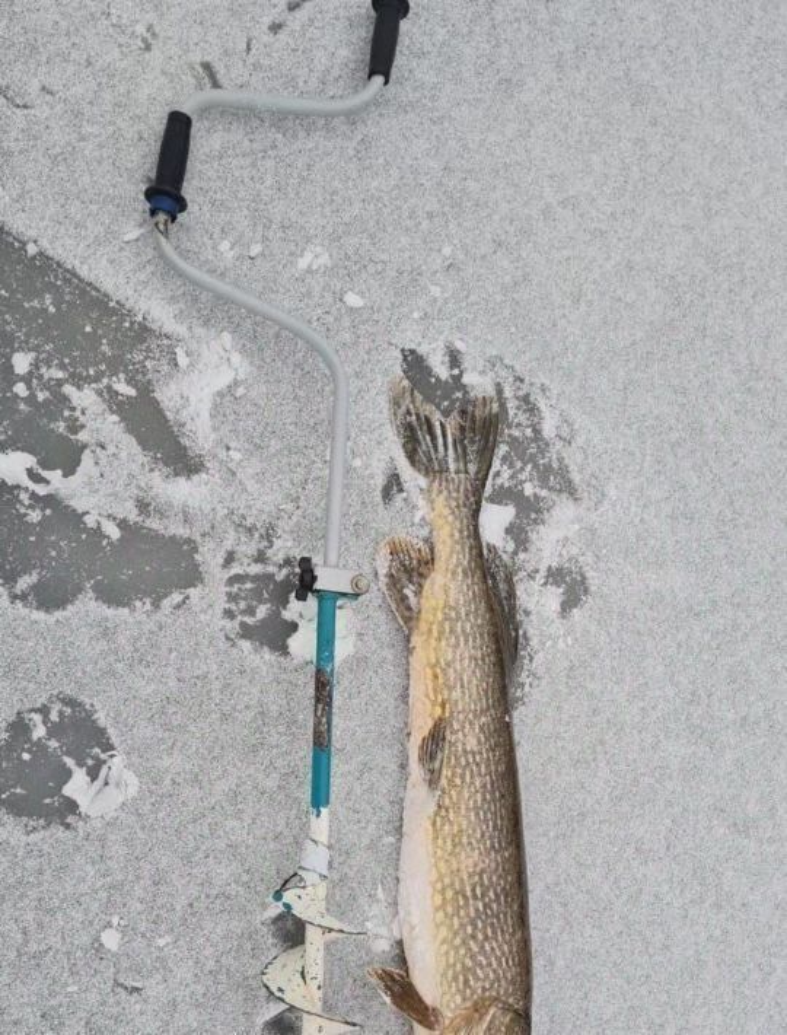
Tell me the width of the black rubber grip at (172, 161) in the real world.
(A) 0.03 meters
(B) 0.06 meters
A

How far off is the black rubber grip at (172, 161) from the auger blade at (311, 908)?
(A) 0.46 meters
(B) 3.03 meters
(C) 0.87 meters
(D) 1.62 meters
C

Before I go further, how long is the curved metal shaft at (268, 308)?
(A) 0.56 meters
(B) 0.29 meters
A

